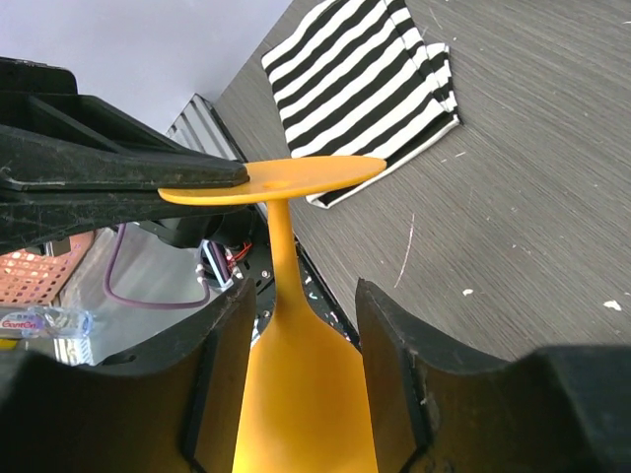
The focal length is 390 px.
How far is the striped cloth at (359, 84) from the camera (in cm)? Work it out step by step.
Real size ~ 20.3 cm
Opposite edges: (284, 129), (427, 45)
Size in pixels = sqrt((427 - 284)**2 + (129 - 45)**2) = 166 px
Depth = focal length * real size / size in pixels = 390 * 20.3 / 166 = 47.7 cm
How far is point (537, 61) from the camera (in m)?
0.361
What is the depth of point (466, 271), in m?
0.360
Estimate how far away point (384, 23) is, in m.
0.470
